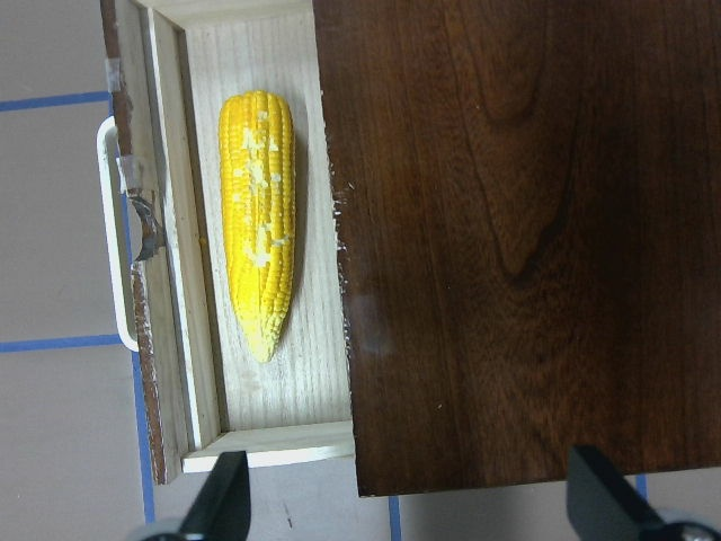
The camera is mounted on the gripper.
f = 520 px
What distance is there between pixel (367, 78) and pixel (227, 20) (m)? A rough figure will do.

0.15 m.

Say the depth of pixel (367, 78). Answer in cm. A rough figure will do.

30 cm.

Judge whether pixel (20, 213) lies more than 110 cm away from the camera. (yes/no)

No.

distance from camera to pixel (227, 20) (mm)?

384 mm.

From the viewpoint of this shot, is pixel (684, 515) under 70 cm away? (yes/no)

Yes.

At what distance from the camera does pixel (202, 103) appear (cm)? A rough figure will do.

39 cm.

